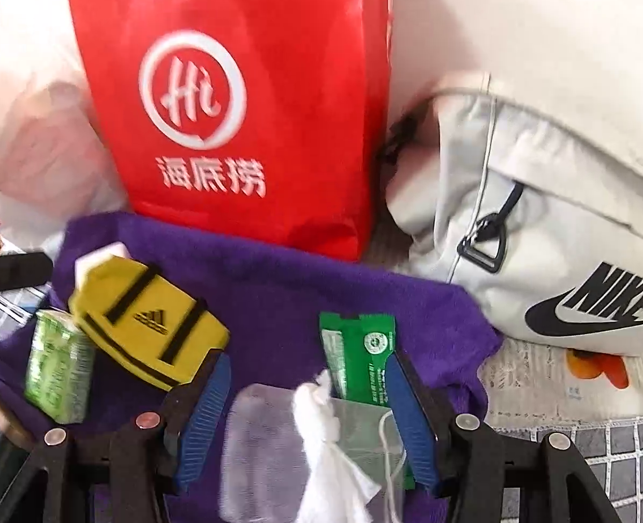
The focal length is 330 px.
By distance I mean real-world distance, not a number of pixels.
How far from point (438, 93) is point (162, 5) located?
0.607 feet

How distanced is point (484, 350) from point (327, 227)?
13.6cm

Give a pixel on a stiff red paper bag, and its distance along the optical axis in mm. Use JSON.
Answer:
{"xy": [242, 84], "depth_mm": 174}

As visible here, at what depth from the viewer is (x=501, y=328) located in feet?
0.723

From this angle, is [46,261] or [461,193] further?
[461,193]

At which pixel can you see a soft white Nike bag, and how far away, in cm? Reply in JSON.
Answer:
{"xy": [564, 240], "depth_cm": 16.9}

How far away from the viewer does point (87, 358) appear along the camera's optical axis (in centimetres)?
17.8

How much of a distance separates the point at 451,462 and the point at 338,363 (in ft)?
0.486

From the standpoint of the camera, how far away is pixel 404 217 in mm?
234

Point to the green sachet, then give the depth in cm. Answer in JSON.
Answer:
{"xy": [360, 353], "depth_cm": 21.6}

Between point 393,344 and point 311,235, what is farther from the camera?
point 311,235

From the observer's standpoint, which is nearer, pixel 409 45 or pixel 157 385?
pixel 157 385

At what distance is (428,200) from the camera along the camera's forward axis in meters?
0.223

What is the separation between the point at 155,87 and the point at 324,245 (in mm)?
171

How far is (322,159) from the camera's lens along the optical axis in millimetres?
200

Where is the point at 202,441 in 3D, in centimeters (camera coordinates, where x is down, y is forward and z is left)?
(5.0, 7.8, 3.3)

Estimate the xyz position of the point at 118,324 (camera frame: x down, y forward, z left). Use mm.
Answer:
(40, 182, 130)

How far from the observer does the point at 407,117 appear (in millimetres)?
239

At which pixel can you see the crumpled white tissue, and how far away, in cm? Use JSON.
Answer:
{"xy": [328, 471], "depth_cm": 14.0}

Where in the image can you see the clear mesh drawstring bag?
[280, 460]

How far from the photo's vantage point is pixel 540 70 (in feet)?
0.686

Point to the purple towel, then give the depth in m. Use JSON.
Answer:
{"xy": [280, 283], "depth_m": 0.250}

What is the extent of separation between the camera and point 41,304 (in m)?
0.208
